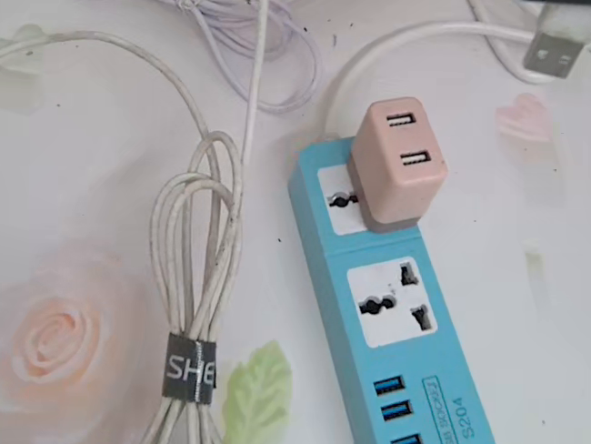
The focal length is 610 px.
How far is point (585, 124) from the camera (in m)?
0.379
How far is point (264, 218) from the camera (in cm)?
31.8
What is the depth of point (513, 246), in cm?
33.1
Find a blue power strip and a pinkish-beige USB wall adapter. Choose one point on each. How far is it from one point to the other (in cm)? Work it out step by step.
Blue power strip: pixel (420, 428), depth ≈ 25.0 cm
Pinkish-beige USB wall adapter: pixel (395, 151), depth ≈ 25.8 cm
Difference in the image plane ≈ 10.6 cm
Depth difference = 25.8 - 25.0 = 0.8 cm
Distance = √(difference in the image plane² + depth difference²) = √(10.6² + 0.8²) = 10.6 cm
